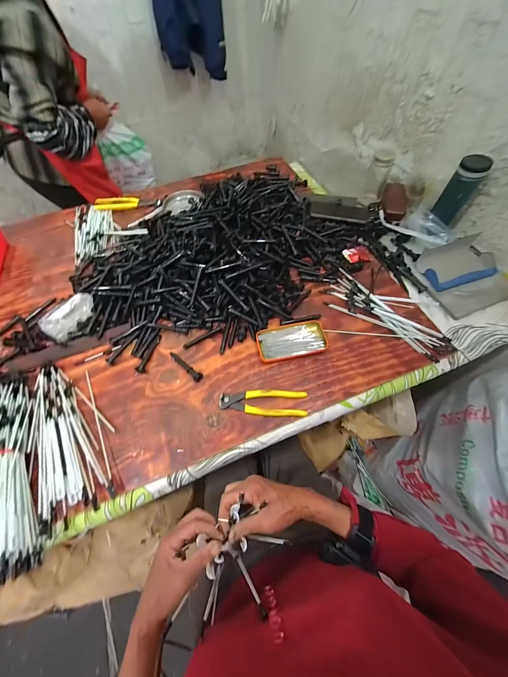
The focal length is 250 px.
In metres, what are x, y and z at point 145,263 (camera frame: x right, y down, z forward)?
(-0.275, -0.189, 0.634)

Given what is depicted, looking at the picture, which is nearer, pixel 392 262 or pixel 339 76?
pixel 392 262

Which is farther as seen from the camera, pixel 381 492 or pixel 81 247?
pixel 381 492

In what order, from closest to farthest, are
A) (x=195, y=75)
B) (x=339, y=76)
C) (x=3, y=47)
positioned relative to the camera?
1. (x=3, y=47)
2. (x=339, y=76)
3. (x=195, y=75)

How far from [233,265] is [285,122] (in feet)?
3.594

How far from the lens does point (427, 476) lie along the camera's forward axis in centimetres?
61.3

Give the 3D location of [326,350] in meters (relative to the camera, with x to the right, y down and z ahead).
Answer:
(0.156, 0.026, 0.541)

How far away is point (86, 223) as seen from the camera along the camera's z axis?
774 millimetres

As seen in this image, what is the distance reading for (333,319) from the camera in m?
0.578

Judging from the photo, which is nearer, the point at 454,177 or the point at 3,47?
the point at 454,177

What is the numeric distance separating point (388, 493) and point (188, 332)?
77.5cm

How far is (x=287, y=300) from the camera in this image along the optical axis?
0.598 m

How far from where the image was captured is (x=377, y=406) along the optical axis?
758 mm

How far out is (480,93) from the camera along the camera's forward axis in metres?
0.531

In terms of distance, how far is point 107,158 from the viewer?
1078 millimetres

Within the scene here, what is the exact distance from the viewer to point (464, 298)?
1.960 feet

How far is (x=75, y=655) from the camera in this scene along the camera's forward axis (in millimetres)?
812

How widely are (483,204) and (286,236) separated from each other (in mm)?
473

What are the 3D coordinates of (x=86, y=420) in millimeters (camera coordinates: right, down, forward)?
(-325, 158, 486)

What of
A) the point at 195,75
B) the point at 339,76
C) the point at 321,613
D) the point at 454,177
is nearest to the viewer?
the point at 321,613

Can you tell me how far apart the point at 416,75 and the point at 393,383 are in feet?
2.553

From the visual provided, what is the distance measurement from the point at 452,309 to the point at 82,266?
0.952 m

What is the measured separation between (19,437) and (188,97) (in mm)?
1637
